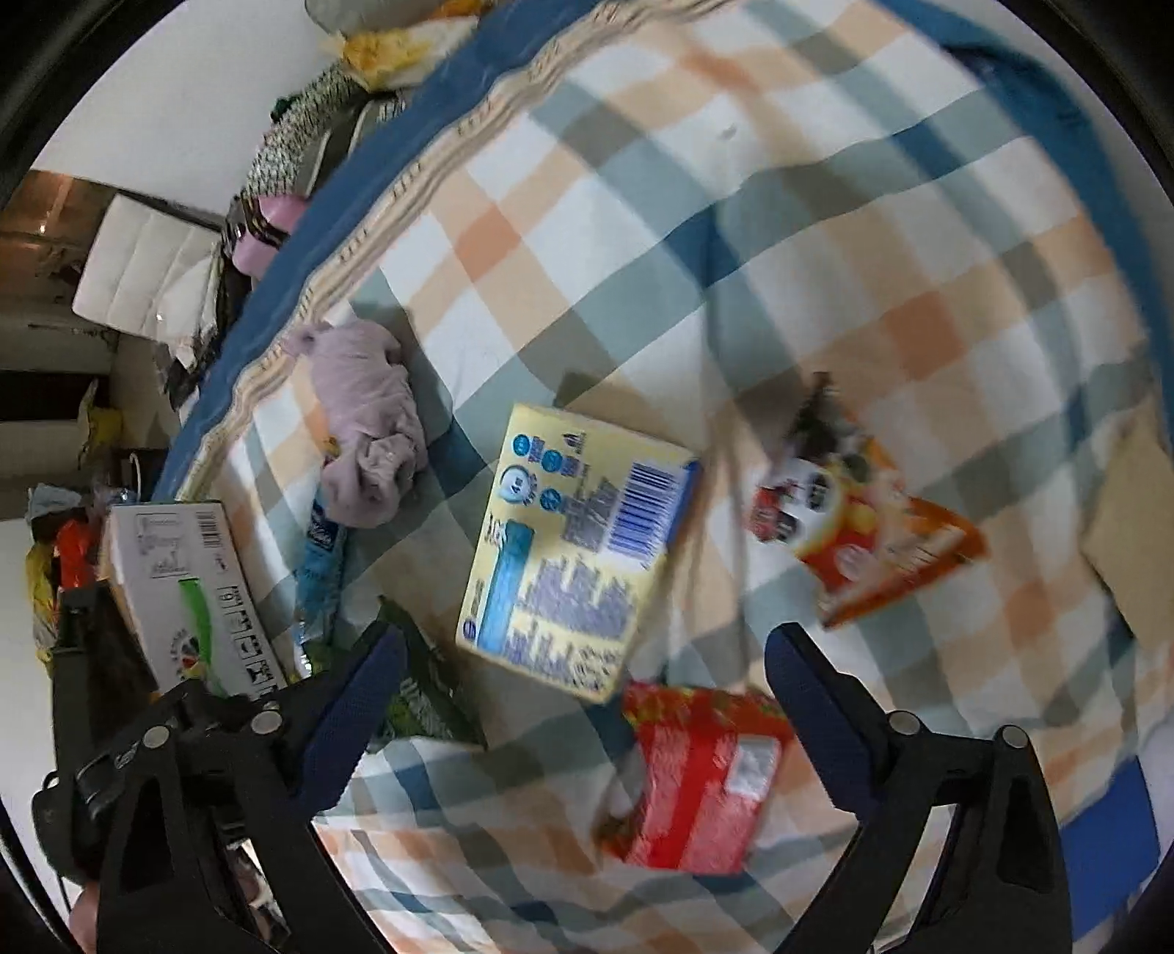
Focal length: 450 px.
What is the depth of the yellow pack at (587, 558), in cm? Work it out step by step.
Physical size ≈ 6.9 cm
Edge pixels: (482, 521), (658, 583)
Size in the image = √((658 − 482)² + (583 − 521)²) = 187 px
Distance = focal length × physical size ÷ size in the image = 450 × 6.9 ÷ 187 = 16.6 cm
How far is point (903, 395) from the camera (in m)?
0.140
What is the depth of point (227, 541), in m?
0.269
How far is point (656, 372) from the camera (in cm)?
15.7
